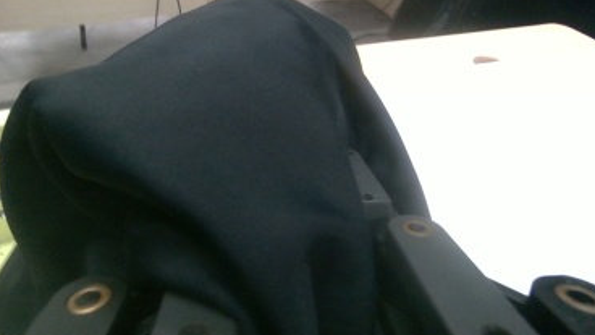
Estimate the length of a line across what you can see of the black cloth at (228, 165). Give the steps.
True size ≈ 10.4 cm
Edges: (0, 161), (410, 169)
Apparent size = √((410 − 0)² + (169 − 161)²) = 410 px
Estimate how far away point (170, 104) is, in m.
0.072
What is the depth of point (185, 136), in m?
0.069
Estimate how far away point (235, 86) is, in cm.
7.9
